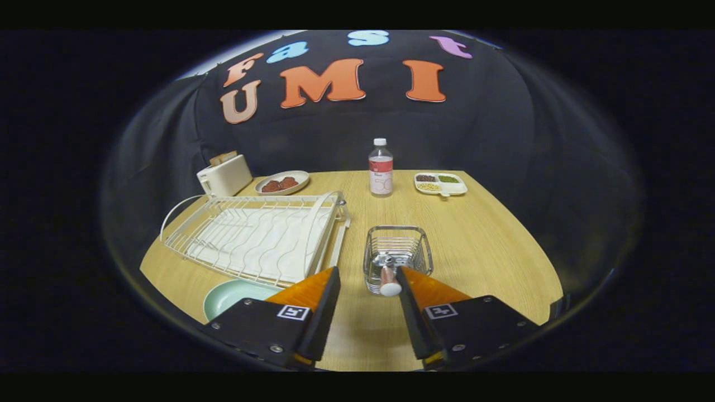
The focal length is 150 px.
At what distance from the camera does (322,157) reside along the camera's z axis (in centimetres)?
64.1

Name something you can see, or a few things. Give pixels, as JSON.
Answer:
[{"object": "wood-grain tabletop", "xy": [491, 240]}]

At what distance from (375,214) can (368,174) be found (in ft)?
0.791

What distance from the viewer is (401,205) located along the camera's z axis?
385 millimetres

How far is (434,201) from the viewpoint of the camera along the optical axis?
38.3cm

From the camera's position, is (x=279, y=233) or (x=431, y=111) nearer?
(x=279, y=233)

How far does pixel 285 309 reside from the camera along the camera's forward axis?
0.066m

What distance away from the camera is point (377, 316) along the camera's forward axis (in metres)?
0.172

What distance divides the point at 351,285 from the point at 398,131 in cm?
58.2

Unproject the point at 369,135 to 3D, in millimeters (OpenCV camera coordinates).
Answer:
(89, -289, 569)

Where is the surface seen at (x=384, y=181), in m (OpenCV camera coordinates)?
(0.099, -0.065, 0.403)

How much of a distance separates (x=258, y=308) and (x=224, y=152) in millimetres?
1060

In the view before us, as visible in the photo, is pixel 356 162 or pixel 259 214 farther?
pixel 356 162

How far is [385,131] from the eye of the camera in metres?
0.551

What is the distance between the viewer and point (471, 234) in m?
0.259

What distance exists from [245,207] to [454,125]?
2.976 feet

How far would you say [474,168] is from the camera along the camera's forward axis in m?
0.547

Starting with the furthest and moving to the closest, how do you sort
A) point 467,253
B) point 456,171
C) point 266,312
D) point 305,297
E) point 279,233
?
point 456,171 > point 279,233 > point 467,253 > point 305,297 > point 266,312
